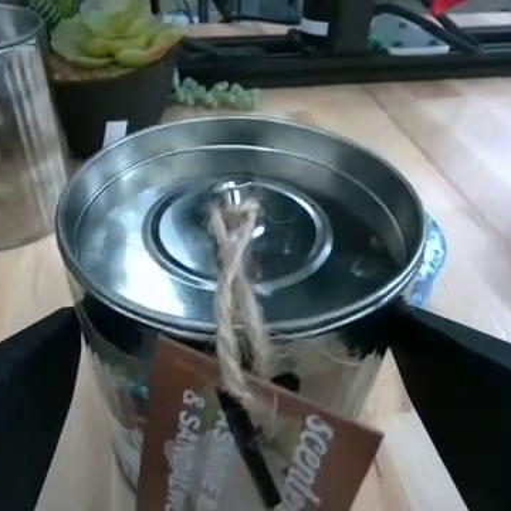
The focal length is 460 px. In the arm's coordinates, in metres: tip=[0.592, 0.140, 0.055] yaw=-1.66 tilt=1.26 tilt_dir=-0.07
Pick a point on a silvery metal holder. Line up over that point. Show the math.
Silvery metal holder: pixel (298, 273)
Spot straight below the gripper: (248, 332)
Gap right in the picture ≈ 0.010 m
Gap up in the picture ≈ -0.003 m
Picture right, in the arm's axes = (cos(yaw), sin(yaw)) = (cos(-1.66), sin(-1.66)) = (-0.089, -0.996)
Picture up, in the arm's axes = (-sin(yaw), cos(yaw)) = (0.996, -0.089)
Move = gap right * picture right + gap up * picture up = 0.010 * (-0.089, -0.996) + (-0.003) * (0.996, -0.089) = (-0.004, -0.010) m
Target = tip + move = (0.592, 0.140) + (-0.004, -0.010) = (0.588, 0.130) m
Length of the move = sqrt((-0.004)^2 + (-0.010)^2) = 0.011 m
Lined up already (within 0.02 m)? 0.011 < 0.02, so yes
